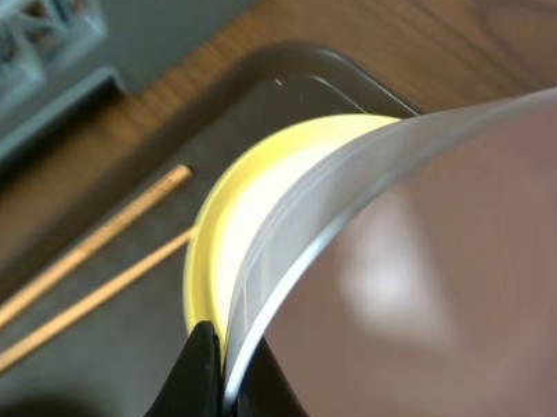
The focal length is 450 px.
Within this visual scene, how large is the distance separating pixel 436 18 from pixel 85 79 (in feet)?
0.776

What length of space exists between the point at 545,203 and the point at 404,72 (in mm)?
192

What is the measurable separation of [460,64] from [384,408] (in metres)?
0.241

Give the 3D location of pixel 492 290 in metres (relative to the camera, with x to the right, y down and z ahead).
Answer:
(0.063, 0.024, 0.144)

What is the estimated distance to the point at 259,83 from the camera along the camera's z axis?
28.3cm

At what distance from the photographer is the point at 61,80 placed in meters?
0.218

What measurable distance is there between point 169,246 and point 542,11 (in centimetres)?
29.8

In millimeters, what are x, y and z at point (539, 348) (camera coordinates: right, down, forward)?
(76, 41, 144)

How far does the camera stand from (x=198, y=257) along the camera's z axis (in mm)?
225

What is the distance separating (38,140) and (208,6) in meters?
0.132

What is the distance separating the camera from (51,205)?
0.792ft

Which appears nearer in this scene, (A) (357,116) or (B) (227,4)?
(A) (357,116)

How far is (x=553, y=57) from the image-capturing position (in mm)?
315

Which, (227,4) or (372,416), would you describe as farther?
(227,4)

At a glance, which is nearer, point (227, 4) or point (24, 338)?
point (24, 338)

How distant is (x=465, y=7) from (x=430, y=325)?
26.2cm

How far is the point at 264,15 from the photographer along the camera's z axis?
306 mm

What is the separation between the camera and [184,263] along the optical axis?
23.7cm

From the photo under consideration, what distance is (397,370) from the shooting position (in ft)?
0.475

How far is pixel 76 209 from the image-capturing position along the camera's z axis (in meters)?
0.240

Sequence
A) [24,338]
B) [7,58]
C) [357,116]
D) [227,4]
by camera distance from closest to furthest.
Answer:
1. [7,58]
2. [24,338]
3. [357,116]
4. [227,4]

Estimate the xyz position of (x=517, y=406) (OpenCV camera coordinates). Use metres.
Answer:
(0.070, 0.058, 0.144)

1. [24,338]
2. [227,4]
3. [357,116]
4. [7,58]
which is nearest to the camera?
[7,58]
